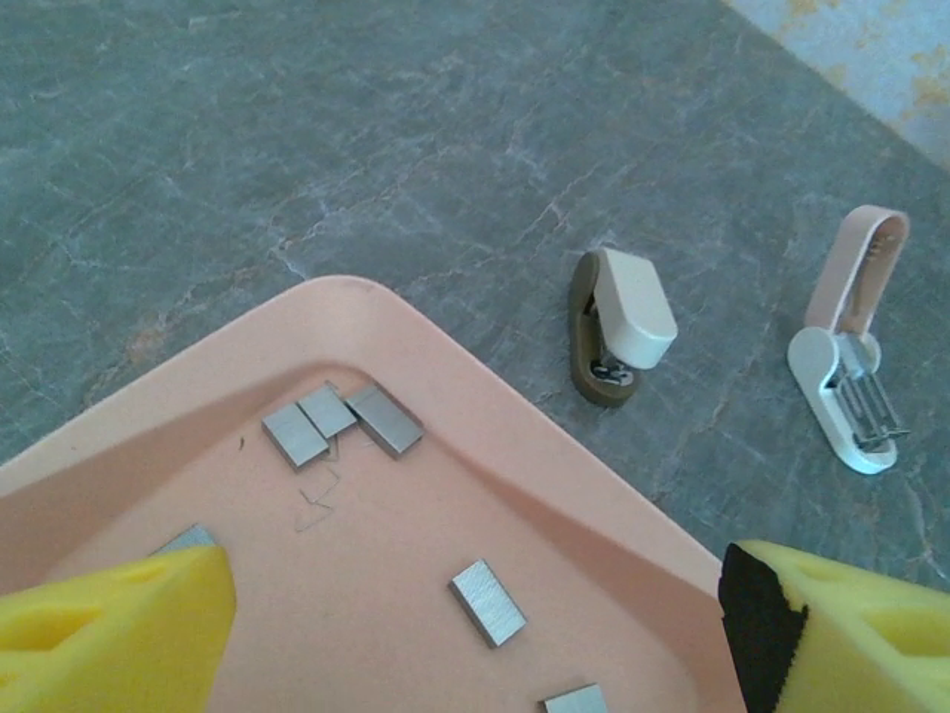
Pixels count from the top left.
Question: Fingertips to the stapler at (833, 355): how far, in cm?
Answer: The stapler at (833, 355) is 22.7 centimeters away.

Question: Would moving the gripper 2.4 centimeters in its pointing direction leave it still before the salmon-pink shallow rectangular plastic tray at (351, 624)?
Answer: yep

Question: Give the two-axis move, ignoring depth, that centers the gripper on the salmon-pink shallow rectangular plastic tray at (351, 624). [cm]
Answer: Roughly 3.5 centimeters left and 6.8 centimeters down.

